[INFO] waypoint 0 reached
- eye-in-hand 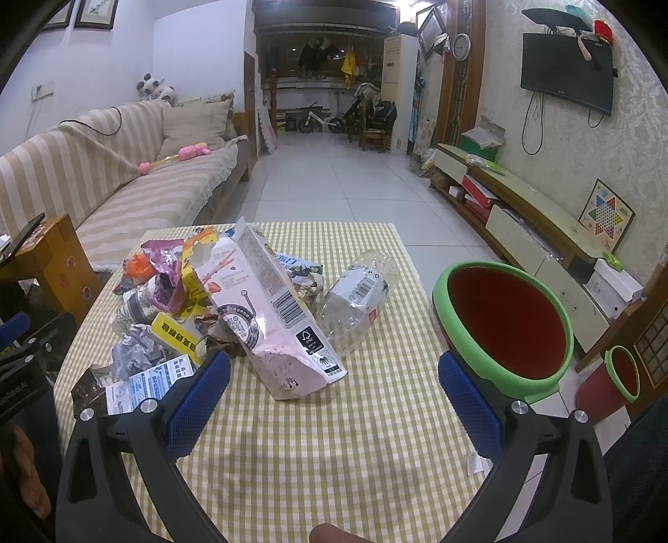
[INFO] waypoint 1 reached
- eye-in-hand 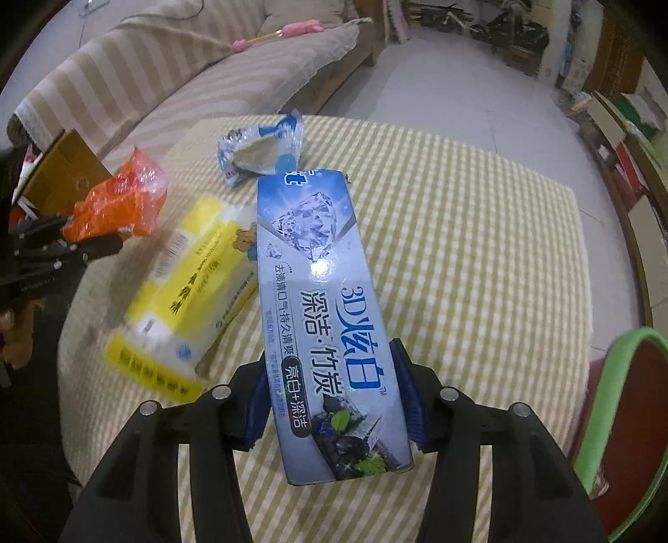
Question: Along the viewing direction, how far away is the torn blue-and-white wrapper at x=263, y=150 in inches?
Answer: 8 inches

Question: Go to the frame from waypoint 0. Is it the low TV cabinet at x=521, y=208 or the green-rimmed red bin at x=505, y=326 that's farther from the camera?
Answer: the low TV cabinet

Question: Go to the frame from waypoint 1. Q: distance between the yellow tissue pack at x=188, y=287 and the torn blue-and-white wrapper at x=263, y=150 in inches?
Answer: 6 inches

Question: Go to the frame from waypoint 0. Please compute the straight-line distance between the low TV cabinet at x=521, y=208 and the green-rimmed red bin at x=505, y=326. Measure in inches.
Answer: 40 inches

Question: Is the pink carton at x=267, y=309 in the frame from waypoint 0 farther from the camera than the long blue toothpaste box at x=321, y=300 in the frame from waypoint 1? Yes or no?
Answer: yes

